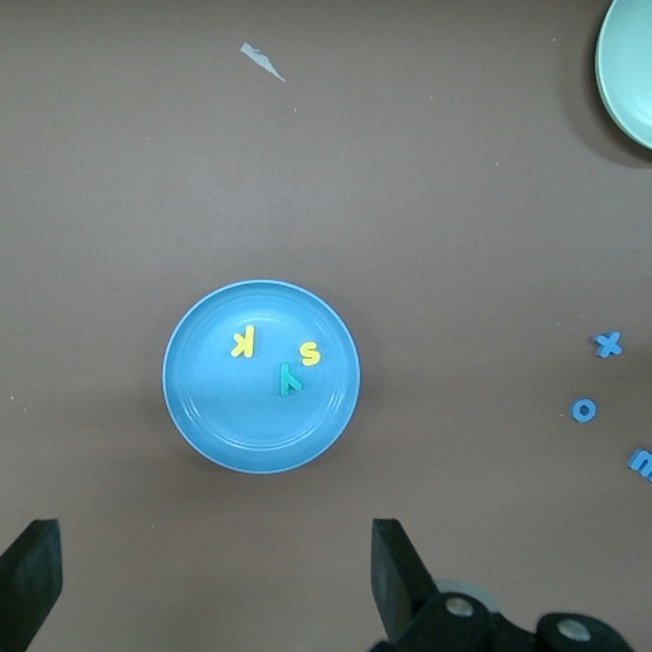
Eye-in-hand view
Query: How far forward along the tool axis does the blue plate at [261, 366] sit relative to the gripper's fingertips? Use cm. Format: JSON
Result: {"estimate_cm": 38.2}
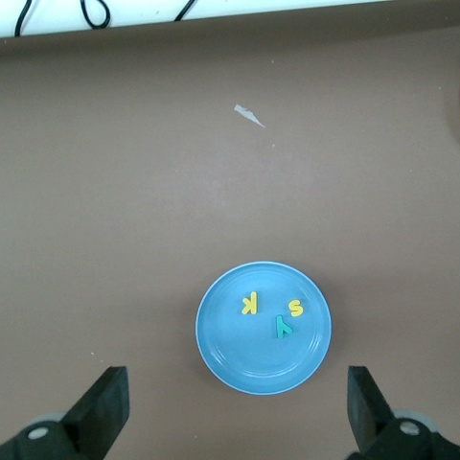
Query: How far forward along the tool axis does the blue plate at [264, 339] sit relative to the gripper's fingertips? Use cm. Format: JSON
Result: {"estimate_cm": 38.4}
